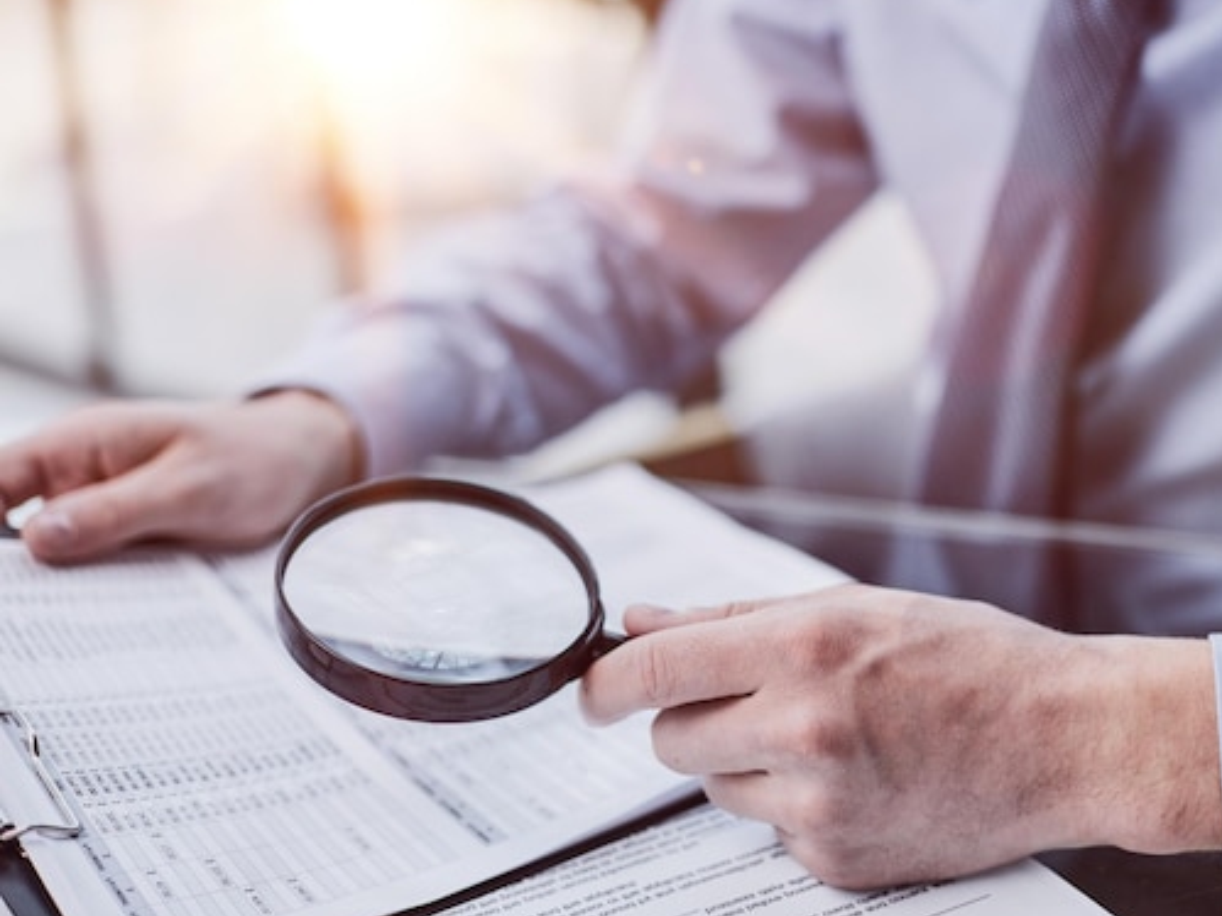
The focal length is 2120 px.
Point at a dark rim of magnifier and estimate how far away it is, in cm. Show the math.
Pixel: (415, 689)
Endpoints: (277, 581), (601, 650)
Size in pixels = √((601 - 277)² + (650 - 581)²) = 331 px
Real size ≈ 8.6 cm
Distance from the camera = focal length · real size / size in pixels = 2120 · 8.6 / 331 = 55.1 cm
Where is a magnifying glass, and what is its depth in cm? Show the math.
Pixel: (437, 598)
Endpoints: (277, 576), (623, 638)
Size in pixels = √((623 - 277)² + (638 - 576)²) = 352 px
Real size ≈ 9.8 cm
Distance from the camera = focal length · real size / size in pixels = 2120 · 9.8 / 352 = 59.0 cm
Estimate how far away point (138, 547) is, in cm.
68.3
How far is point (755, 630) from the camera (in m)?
0.560
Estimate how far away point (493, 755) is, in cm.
60.4
